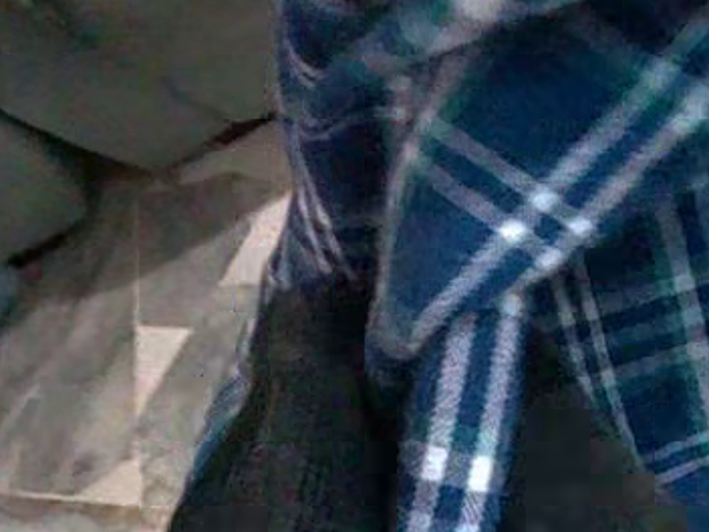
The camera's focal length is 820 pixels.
Input: Where in the image can you see the plaid cloth?
Output: (554, 178)
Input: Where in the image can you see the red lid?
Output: This photo doesn't show any red lid.
